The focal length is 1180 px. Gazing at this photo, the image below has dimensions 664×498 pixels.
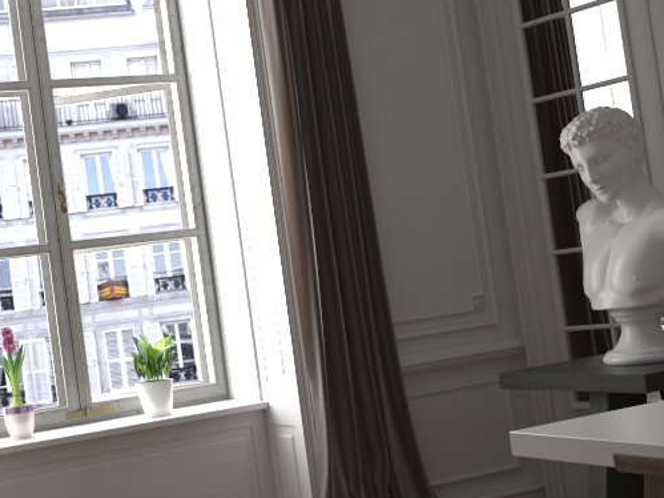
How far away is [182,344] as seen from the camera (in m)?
8.28

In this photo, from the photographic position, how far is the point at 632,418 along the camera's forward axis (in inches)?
117

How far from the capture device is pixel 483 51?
17.7 ft

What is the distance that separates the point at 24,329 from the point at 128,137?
5.05 feet

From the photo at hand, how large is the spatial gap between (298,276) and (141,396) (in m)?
0.89

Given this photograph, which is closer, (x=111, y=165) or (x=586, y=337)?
(x=586, y=337)

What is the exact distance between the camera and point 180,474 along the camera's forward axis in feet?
16.4

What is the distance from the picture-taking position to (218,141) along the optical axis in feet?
17.4

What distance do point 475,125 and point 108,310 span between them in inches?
141

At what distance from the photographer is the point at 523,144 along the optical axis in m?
5.32

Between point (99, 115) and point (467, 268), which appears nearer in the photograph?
point (467, 268)

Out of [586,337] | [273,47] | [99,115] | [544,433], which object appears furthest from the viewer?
[99,115]

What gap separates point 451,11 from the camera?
545 cm

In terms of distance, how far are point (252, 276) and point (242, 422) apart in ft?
2.11

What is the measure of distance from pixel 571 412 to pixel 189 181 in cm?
199

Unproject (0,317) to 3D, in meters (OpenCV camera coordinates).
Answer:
(-2.25, 0.47, 7.82)

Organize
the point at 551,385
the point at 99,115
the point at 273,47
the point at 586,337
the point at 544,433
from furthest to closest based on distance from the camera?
the point at 99,115
the point at 586,337
the point at 273,47
the point at 551,385
the point at 544,433

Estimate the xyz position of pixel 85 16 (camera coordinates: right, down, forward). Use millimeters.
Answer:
(-1743, -1650, 8211)

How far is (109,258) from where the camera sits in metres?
8.15

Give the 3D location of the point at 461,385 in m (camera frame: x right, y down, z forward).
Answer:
(0.56, 0.60, 5.28)

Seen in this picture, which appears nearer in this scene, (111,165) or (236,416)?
(236,416)

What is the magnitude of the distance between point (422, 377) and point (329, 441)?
644mm

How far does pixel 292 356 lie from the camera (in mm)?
4918
